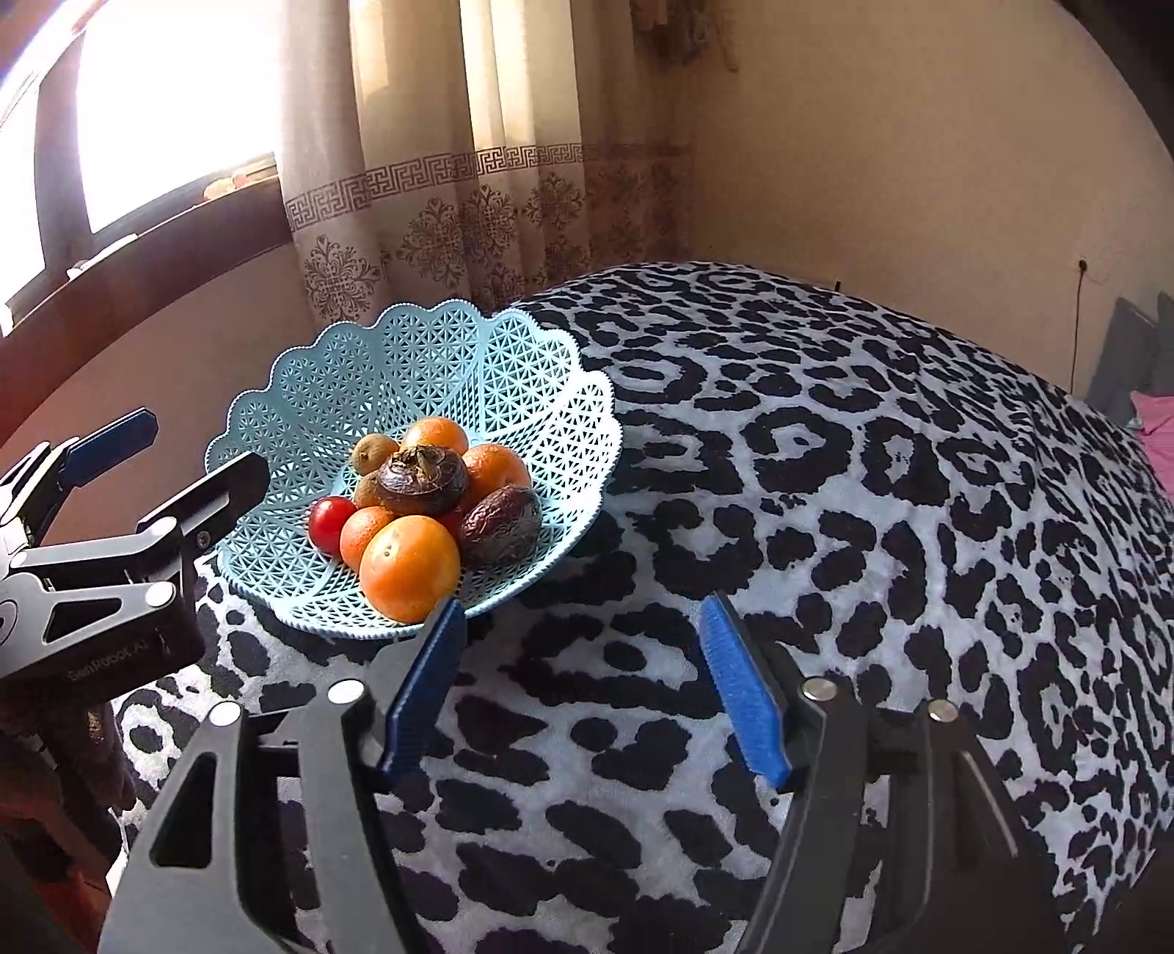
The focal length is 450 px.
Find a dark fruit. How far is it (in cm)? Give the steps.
Pixel: (499, 531)
Edge pixels: (459, 534), (540, 518)
Span in pixels = sqrt((540 - 459)**2 + (534 - 518)**2) = 83 px
Actual span ~ 3.4 cm
Distance from the camera = focal length * actual span / span in pixels = 450 * 3.4 / 83 = 18.4 cm
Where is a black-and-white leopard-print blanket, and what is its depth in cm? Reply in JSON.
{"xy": [902, 508], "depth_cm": 20.9}
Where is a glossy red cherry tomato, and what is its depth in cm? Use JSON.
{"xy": [332, 511], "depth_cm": 19.8}
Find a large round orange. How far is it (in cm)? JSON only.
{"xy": [409, 568], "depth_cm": 14.8}
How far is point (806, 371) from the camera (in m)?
0.302
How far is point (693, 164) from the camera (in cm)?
129.1
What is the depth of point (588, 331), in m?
0.352
